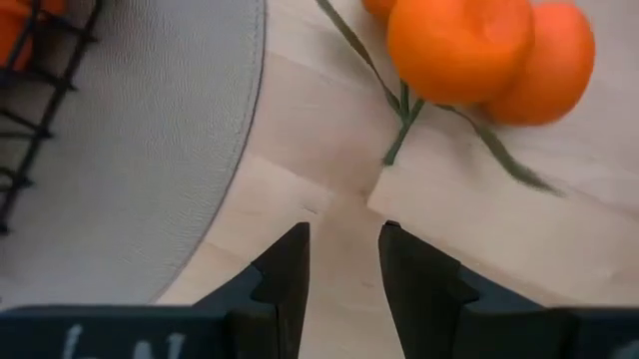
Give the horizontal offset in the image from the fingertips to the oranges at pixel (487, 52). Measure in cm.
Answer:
right by 3.8
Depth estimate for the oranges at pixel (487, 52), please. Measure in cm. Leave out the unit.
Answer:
9.1
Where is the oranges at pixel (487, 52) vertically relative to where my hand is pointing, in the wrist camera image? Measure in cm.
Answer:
up by 5.8
